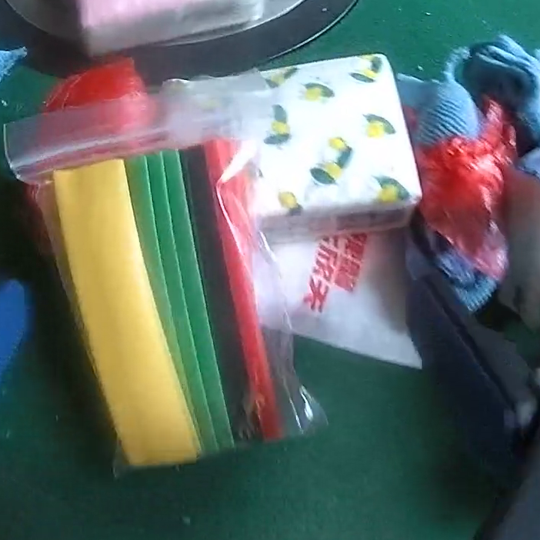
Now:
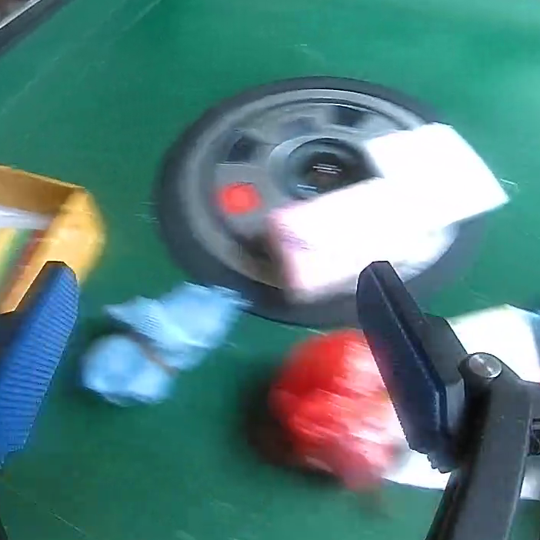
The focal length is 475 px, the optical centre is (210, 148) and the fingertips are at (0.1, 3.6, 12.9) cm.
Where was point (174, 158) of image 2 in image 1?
out of view
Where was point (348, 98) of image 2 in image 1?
out of view
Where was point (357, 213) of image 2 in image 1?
out of view
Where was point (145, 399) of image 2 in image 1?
out of view
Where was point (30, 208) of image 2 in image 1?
out of view
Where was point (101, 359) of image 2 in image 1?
out of view
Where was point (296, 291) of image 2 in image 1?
[88, 35]
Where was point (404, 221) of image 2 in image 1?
out of view
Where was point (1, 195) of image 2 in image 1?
out of view
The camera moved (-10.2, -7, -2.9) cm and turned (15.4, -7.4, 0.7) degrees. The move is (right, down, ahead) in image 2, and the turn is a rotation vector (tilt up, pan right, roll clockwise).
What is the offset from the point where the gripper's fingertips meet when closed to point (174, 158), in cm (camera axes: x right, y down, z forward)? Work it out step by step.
Same point in image 1: out of view, so can't triangulate
Estimated depth ≈ 33.1 cm
Right of the camera = (x - centre x) × depth / focal length = (174 - 210) × 33.1 / 475 = -2.5 cm
Down from the camera = (y - centre y) × depth / focal length = (158 - 148) × 33.1 / 475 = 0.7 cm
From the fingertips = (right, down, depth) - fingertips = (-2.5, 0.7, 33.1) - (0.1, 3.6, 12.9) = (-2.6, -2.9, 20.2) cm
Between the fingers? no
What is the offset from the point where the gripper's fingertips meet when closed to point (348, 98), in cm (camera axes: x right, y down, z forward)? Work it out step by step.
Same point in image 1: out of view, so can't triangulate
Estimated depth ≈ 35.8 cm
Right of the camera ≈ 10.8 cm
Down from the camera ≈ -3.9 cm
From the fingertips = (right, down, depth) - fingertips = (10.8, -3.9, 35.8) - (0.1, 3.6, 12.9) = (10.7, -7.5, 22.9) cm
Between the fingers? no
